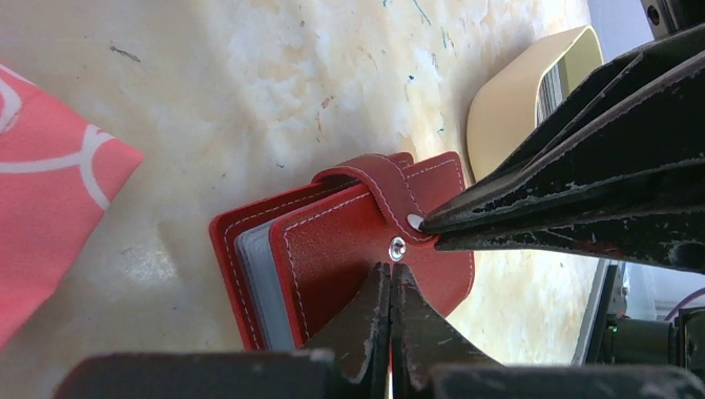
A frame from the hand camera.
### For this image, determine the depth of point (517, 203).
Approx. 116 millimetres

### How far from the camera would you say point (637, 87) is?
Approx. 113 millimetres

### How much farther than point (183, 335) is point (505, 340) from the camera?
Approx. 160 millimetres

